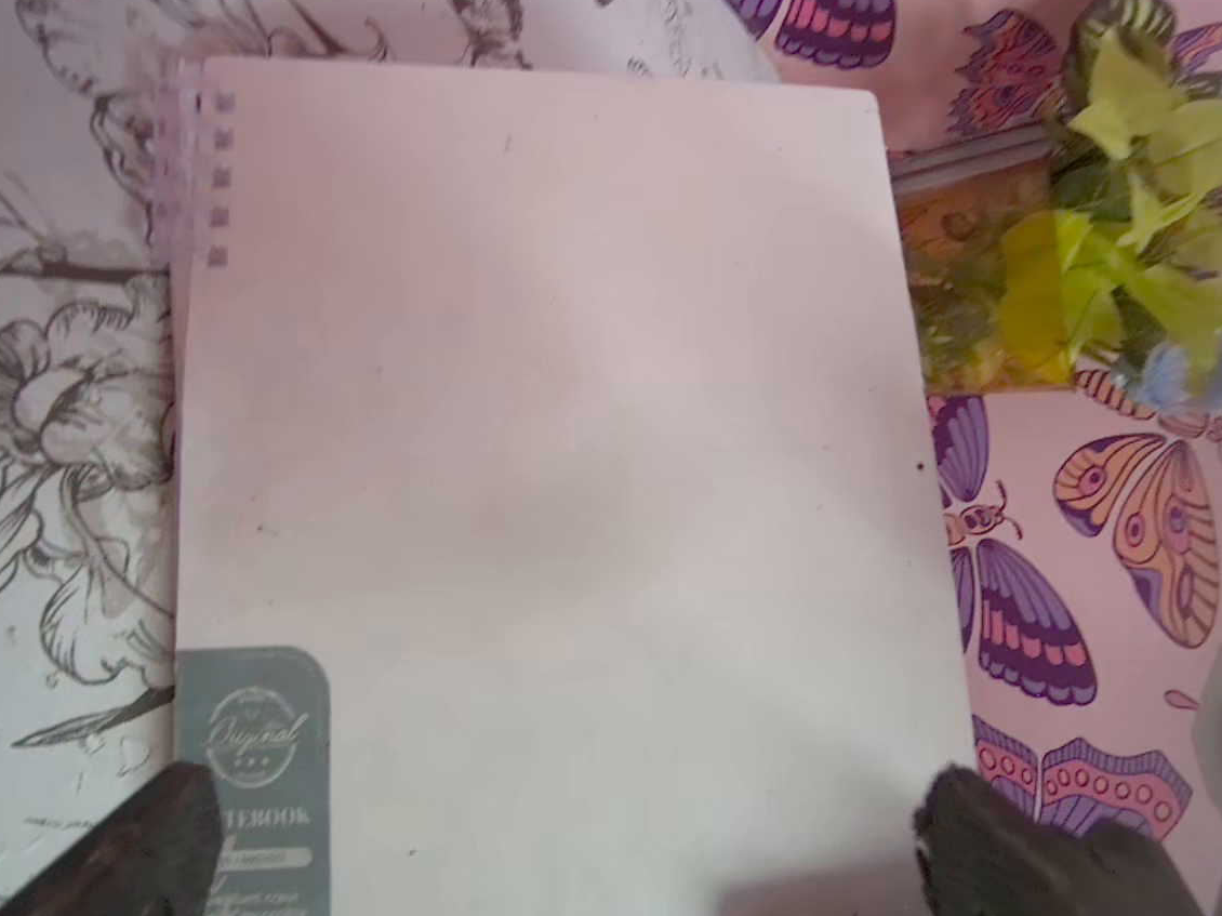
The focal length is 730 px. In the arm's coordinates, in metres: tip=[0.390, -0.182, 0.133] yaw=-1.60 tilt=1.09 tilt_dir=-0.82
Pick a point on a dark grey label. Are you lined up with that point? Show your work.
Dark grey label: at (252, 694)
Spot straight below the gripper: (146, 705)
Gap right in the image ≈ 0.014 m
Gap up in the image ≈ 0.002 m
Image right, in the arm's axes = (cos(yaw), sin(yaw)) = (cos(-1.60), sin(-1.60)) = (-0.029, -1.000)
Image up, in the arm's axes = (-sin(yaw), cos(yaw)) = (1.000, -0.029)
Move = gap right · image right + gap up · image up = 0.014 · (-0.029, -1.000) + 0.002 · (1.000, -0.029) = (0.002, -0.014) m
Target = tip + move = (0.390, -0.182) + (0.002, -0.014) = (0.392, -0.196) m
Distance to move = √(0.002² + (-0.014)²) = 0.014 m
Lined up (within 0.02 m)? 0.014 < 0.02, so yes
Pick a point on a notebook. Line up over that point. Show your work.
Notebook: at (576, 703)
Spot straight below the gripper: (146, 705)
Gap right in the image ≈ 0.064 m
Gap up in the image ≈ -0.001 m
Image right, in the arm's axes = (cos(yaw), sin(yaw)) = (cos(-1.60), sin(-1.60)) = (-0.029, -1.000)
Image up, in the arm's axes = (-sin(yaw), cos(yaw)) = (1.000, -0.029)
Move = gap right · image right + gap up · image up = 0.064 · (-0.029, -1.000) + (-0.001) · (1.000, -0.029) = (-0.003, -0.064) m
Target = tip + move = (0.390, -0.182) + (-0.003, -0.064) = (0.387, -0.246) m
Distance to move = √((-0.003)² + (-0.064)²) = 0.064 m
Already lined up (within 0.02 m)? 0.064 ≥ 0.02, so no
